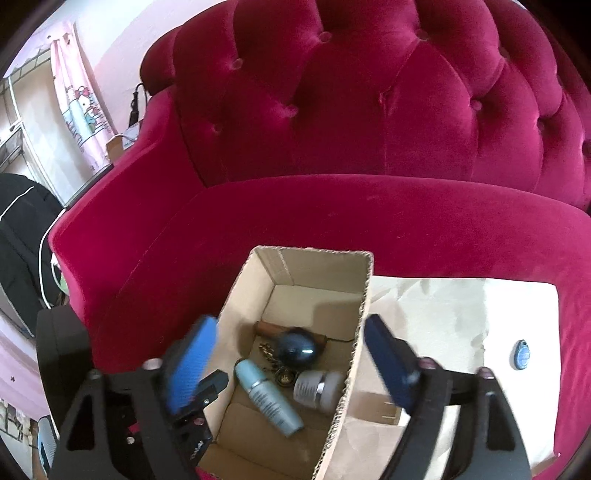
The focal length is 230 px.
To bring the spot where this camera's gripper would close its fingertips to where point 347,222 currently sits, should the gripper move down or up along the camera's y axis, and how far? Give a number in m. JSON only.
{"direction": "up", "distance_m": 0.083}

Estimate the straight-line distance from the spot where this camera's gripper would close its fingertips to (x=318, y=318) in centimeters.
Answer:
10.4

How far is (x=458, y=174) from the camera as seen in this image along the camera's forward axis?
31.9cm

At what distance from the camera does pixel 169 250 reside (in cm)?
38.4

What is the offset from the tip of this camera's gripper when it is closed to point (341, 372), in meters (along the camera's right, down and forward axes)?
(0.044, 0.069, 0.056)

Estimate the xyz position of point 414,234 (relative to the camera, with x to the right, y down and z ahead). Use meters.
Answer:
(0.158, -0.029, 0.264)

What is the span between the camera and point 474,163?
0.949ft

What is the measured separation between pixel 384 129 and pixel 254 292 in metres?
0.335

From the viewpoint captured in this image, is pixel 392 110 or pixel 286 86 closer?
pixel 392 110

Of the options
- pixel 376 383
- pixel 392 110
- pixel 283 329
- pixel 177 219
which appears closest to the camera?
pixel 376 383

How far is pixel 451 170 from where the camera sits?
32.0cm

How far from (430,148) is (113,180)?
0.598m

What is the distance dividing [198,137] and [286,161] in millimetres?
232

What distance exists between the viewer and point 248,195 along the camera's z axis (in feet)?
1.414

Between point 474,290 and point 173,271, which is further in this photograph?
point 173,271

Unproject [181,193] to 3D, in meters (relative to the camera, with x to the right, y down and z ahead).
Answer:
(-0.270, -0.154, 0.494)

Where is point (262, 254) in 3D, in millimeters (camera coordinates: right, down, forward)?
(-31, -2, 233)

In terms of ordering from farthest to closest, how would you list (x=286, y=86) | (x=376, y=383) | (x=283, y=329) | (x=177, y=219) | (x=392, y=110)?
(x=177, y=219)
(x=286, y=86)
(x=392, y=110)
(x=283, y=329)
(x=376, y=383)

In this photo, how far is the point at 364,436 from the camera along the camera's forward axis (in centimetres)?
14.5

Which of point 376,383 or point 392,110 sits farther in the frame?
point 392,110

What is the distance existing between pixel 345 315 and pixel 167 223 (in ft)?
1.439

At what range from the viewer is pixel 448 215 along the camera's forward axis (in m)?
0.267

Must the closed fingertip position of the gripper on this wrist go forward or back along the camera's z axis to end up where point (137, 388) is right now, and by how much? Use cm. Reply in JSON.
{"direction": "back", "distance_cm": 7.4}

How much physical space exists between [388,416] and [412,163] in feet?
1.274

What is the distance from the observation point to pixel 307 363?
0.569 ft

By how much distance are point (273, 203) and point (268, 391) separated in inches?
11.82

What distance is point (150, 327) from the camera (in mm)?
274
